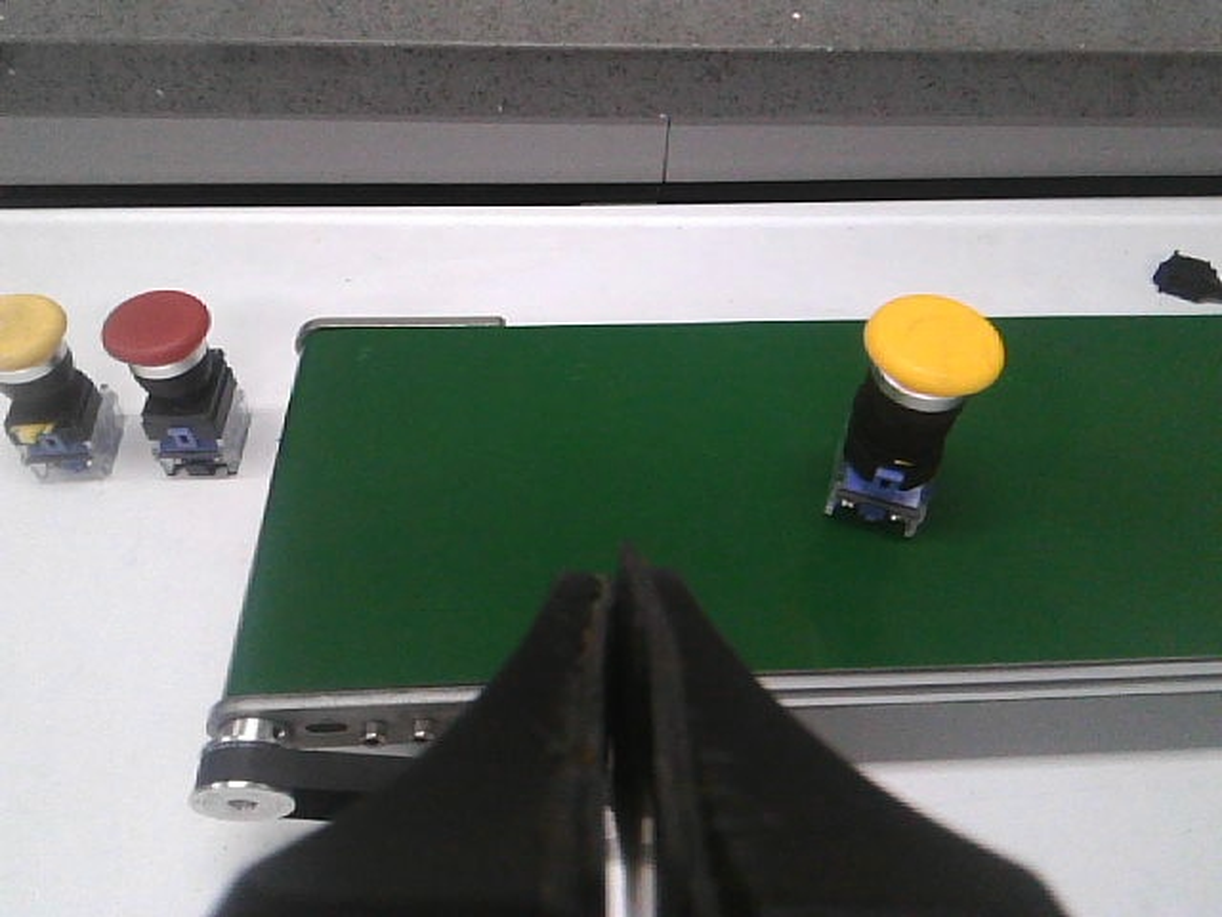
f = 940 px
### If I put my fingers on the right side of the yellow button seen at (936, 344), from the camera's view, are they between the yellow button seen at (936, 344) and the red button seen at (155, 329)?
No.

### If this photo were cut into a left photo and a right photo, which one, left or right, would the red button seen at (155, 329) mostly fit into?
Left.

